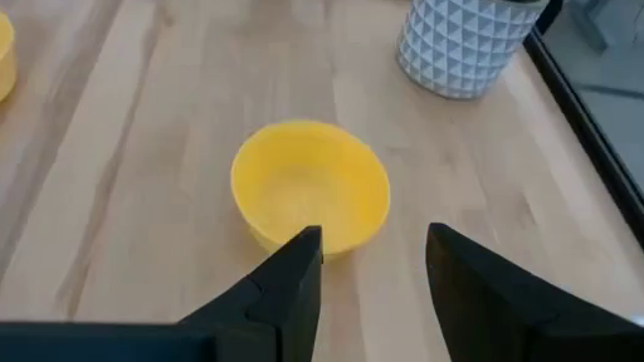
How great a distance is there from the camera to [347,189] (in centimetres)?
34.8

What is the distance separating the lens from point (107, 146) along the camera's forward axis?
1.095 ft

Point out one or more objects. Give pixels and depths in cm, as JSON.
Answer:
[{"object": "green plant", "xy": [473, 18], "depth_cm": 39.0}]

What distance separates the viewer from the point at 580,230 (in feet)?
1.278

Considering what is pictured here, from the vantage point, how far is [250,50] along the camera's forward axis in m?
0.444

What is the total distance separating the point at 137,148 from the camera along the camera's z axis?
33.9cm

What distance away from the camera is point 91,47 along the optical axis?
398 millimetres

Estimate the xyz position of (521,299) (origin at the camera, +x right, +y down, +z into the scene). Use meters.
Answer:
(0.032, 0.019, 0.065)

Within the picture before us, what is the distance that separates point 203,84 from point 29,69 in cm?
14.9

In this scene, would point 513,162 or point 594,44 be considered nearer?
point 513,162

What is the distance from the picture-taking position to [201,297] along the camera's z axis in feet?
0.918

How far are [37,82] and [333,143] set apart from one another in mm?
267

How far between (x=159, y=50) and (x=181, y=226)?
0.682 ft

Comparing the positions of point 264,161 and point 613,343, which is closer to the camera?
point 613,343

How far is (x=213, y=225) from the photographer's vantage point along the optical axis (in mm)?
313

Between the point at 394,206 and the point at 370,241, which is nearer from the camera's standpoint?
the point at 370,241

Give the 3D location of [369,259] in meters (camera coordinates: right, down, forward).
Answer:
(0.038, 0.062, 0.324)

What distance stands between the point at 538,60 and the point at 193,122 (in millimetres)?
473
